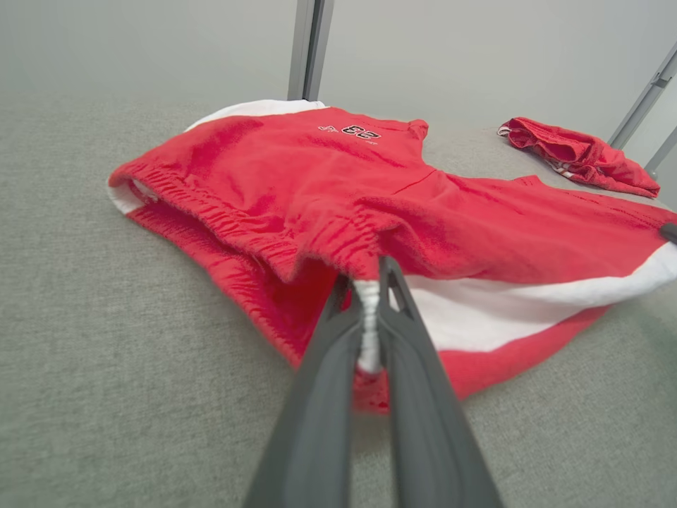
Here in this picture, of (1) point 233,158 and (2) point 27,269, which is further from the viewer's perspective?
(1) point 233,158

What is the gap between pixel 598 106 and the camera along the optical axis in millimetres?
925

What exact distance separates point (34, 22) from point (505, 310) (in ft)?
2.372

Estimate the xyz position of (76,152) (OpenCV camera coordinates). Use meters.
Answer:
(-0.178, -0.070, 0.249)

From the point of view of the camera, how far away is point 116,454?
5.20 inches

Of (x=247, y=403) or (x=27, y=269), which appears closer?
(x=247, y=403)

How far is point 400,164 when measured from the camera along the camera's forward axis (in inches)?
11.89

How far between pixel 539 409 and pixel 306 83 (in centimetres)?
69.1

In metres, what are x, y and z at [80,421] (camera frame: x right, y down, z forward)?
(-0.095, 0.062, 0.137)

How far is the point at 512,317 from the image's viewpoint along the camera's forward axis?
0.176 metres

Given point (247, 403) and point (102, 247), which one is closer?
point (247, 403)

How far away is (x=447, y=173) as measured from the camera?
302mm

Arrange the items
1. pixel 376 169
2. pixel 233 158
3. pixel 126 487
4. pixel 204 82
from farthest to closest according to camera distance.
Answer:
pixel 204 82 → pixel 376 169 → pixel 233 158 → pixel 126 487

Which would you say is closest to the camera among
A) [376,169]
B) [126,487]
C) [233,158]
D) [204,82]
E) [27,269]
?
[126,487]

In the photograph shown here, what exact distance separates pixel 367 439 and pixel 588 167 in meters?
0.416

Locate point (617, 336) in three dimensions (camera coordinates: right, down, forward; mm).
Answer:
(197, 59, 223)

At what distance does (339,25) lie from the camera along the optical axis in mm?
624

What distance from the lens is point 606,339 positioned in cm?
21.9

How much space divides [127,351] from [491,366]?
0.164 metres

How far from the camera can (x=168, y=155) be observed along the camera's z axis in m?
0.212

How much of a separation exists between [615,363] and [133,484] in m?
0.263

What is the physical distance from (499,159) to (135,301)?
1.290 feet

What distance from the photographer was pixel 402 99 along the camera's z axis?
759mm
